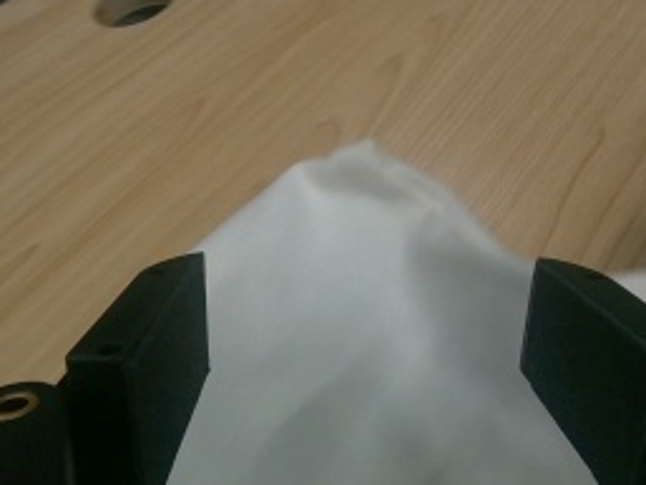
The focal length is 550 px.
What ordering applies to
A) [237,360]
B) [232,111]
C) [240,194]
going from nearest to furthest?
1. [237,360]
2. [240,194]
3. [232,111]

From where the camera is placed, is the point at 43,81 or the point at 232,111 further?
the point at 43,81

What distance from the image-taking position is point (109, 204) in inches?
8.73

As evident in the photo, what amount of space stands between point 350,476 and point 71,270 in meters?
0.13

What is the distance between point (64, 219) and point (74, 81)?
9.5cm

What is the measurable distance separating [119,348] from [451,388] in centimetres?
11.1

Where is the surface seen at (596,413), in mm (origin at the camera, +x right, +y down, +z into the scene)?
(40, 25, 79)

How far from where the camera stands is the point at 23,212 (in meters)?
0.23

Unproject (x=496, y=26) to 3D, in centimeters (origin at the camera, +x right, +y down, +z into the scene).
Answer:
(8.0, -10.0, 25.5)

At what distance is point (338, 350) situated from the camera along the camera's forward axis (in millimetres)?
167

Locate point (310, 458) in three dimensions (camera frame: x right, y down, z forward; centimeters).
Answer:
(-0.3, 5.9, 14.9)

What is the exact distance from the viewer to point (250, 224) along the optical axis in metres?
0.20

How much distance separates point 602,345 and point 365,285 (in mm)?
105

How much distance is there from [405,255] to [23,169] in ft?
0.58

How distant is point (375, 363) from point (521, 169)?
0.309 feet

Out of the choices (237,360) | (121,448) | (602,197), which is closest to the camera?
(121,448)

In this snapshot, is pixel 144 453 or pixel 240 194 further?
pixel 240 194

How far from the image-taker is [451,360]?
0.16m

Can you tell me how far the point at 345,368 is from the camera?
163mm

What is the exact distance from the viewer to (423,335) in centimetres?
16.6

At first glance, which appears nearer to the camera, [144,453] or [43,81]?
[144,453]

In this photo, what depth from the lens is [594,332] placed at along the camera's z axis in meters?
0.08

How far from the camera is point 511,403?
0.15 m
